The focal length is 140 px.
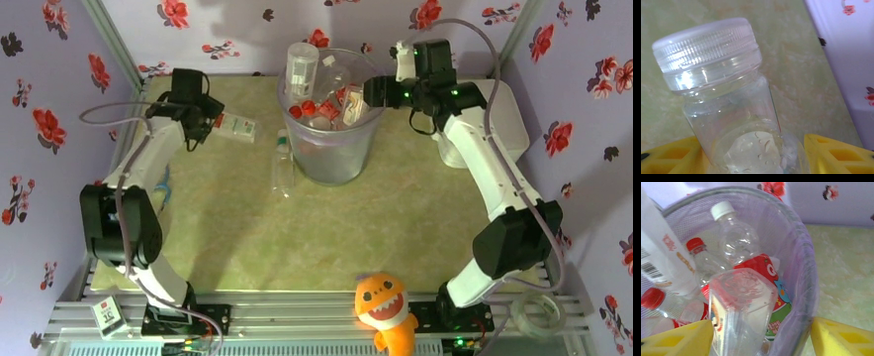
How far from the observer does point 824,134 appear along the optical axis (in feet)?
1.312

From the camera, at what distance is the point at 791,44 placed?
0.325m

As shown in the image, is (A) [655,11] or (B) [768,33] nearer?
(A) [655,11]

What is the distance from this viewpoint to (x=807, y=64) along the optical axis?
1.159 feet

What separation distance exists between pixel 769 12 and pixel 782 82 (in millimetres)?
150

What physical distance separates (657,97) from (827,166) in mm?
222

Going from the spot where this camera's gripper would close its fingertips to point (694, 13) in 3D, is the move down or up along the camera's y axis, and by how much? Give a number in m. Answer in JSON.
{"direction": "up", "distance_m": 0.145}

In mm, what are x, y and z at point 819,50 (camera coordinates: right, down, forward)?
(165, -97, 375)

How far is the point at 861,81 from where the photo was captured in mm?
383

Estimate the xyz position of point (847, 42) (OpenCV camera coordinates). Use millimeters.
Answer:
(218, -107, 343)

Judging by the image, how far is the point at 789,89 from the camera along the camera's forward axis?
1.066 feet

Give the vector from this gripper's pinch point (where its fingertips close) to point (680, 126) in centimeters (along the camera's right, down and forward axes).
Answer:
(-11.9, 3.2, 12.2)

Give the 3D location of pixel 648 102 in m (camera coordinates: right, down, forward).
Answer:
(-0.151, 0.021, 0.196)

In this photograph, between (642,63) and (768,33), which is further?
(768,33)

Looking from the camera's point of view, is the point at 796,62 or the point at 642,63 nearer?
the point at 642,63

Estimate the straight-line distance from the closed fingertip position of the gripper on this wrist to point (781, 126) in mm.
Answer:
238

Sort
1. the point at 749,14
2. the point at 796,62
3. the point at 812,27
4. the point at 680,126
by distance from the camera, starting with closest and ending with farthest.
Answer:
the point at 680,126 < the point at 749,14 < the point at 796,62 < the point at 812,27

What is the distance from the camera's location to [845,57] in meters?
0.370

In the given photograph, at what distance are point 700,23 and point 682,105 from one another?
0.132m

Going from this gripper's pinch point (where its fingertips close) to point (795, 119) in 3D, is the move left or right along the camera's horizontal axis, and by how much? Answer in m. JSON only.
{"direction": "right", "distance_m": 0.088}

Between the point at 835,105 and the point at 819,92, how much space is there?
8.7 centimetres

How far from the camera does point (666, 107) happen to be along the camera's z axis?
0.680ft

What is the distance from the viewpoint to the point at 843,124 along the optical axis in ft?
1.467

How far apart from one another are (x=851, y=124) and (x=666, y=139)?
0.523 m

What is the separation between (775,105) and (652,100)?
0.217 metres

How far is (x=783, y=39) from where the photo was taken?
31.2 centimetres

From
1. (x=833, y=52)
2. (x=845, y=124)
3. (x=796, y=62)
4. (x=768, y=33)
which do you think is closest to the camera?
(x=768, y=33)
